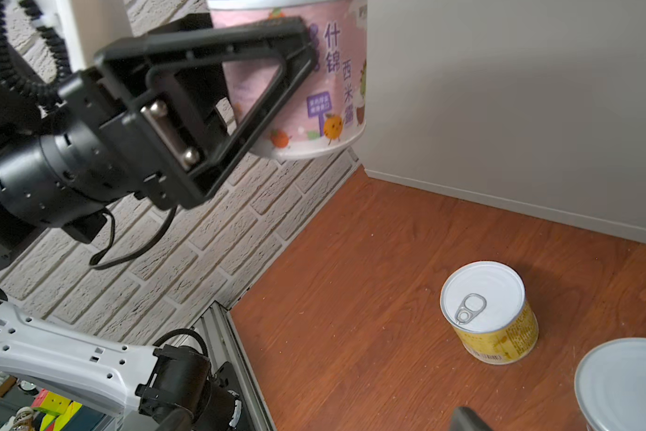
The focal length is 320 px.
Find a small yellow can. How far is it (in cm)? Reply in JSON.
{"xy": [485, 306], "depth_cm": 29.5}
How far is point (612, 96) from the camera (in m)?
0.231
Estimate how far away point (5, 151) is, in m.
0.178
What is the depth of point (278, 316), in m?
0.583
